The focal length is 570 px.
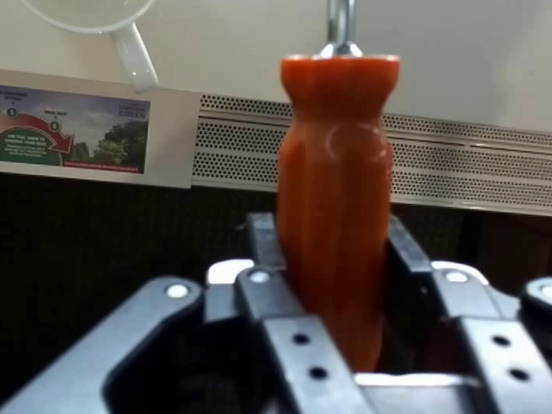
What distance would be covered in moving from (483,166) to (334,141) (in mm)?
593

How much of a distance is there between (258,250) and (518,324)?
2.35 inches

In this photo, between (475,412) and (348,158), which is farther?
(348,158)

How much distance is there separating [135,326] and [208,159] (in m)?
0.50

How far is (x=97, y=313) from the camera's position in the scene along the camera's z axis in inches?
49.97

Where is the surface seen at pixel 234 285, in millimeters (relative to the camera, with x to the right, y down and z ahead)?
(-10, 18, 128)

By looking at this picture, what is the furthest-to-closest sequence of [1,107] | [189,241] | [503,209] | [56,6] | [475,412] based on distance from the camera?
[189,241] → [503,209] → [1,107] → [56,6] → [475,412]

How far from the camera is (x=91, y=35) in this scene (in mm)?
386

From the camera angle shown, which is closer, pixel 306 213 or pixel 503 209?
pixel 306 213

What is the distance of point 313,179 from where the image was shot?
140 mm

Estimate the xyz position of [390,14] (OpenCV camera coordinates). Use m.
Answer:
(0.086, -0.147, 0.437)

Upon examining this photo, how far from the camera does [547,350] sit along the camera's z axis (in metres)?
0.12

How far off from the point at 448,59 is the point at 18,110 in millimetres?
398

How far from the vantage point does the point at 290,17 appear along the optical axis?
418mm

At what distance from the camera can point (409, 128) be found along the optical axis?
25.58 inches

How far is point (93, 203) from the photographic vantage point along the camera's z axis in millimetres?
1204

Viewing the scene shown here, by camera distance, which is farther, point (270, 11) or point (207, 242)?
point (207, 242)

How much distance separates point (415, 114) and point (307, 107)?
1.123 ft

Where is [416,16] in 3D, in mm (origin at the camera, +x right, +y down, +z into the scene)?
(107, -147, 443)

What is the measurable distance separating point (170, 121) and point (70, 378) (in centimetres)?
50.6

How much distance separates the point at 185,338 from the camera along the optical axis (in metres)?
0.11

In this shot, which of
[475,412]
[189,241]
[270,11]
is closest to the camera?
[475,412]

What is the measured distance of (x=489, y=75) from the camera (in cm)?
47.3
